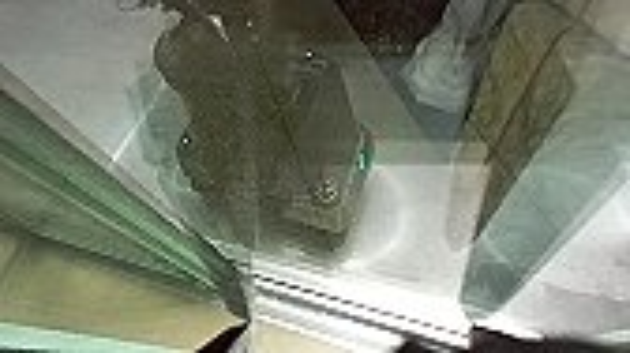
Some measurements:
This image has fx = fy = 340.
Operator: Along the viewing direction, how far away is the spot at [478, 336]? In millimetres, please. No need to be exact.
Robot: 96 millimetres.
